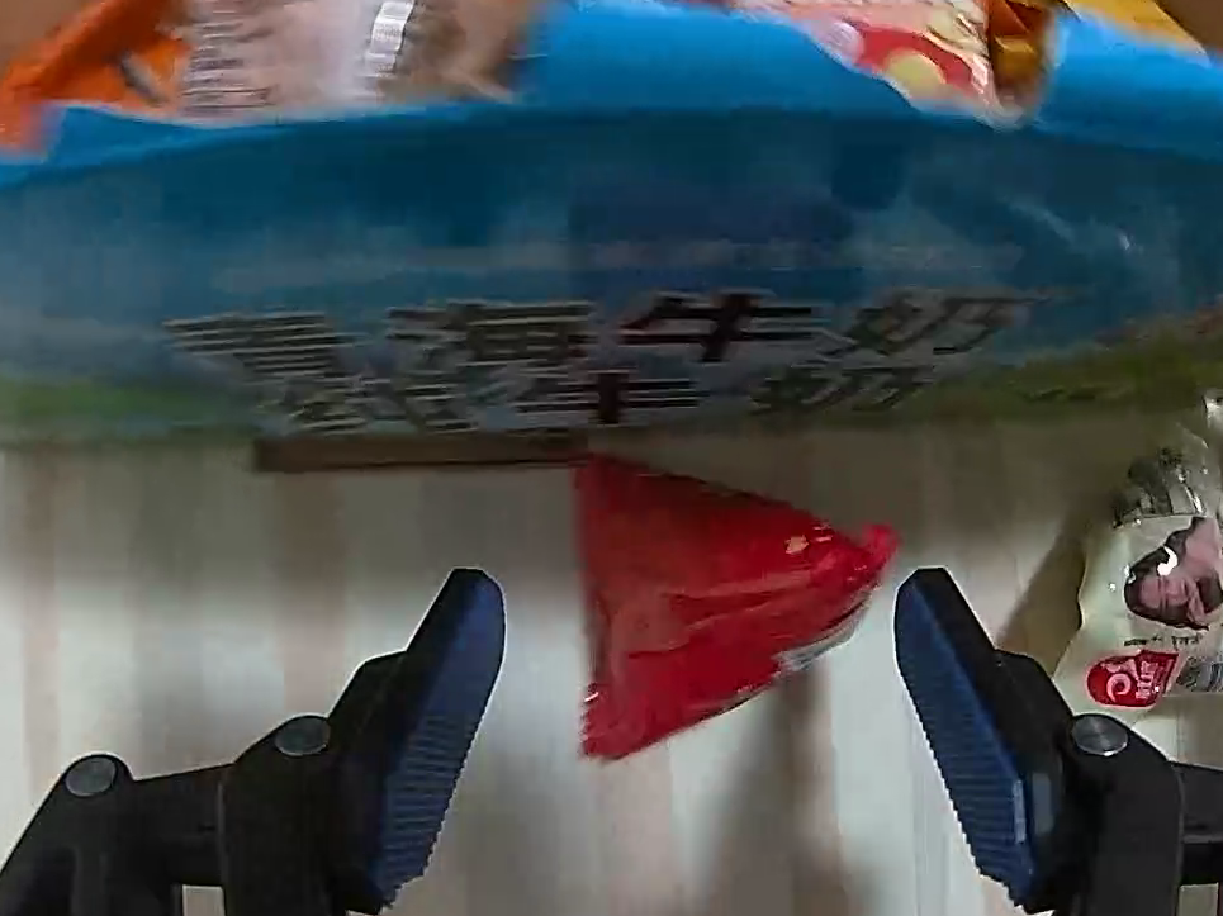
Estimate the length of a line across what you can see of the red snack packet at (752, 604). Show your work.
True size ≈ 5.3 cm
Edges: (586, 609), (867, 601)
Size in the image = √((867 − 586)² + (609 − 601)²) = 281 px
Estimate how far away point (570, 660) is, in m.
0.14
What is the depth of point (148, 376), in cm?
9.9
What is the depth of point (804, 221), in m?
0.07
